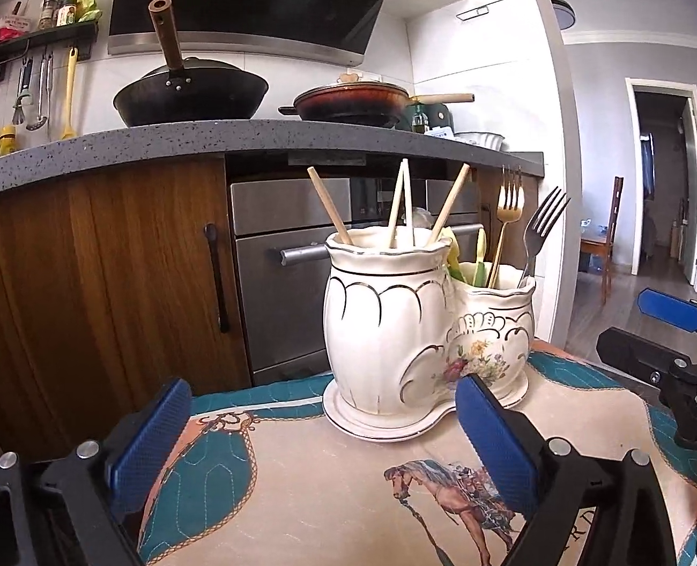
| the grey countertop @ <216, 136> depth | 35.8 centimeters |
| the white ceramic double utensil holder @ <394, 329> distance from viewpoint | 19.1 centimeters |
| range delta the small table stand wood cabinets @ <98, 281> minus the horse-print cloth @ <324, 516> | 16.0 centimeters |
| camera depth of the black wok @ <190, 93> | 49.0 centimeters |
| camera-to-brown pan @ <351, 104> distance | 73.5 centimeters |
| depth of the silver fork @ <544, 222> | 24.2 centimeters |
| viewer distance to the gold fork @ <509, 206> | 28.8 centimeters |
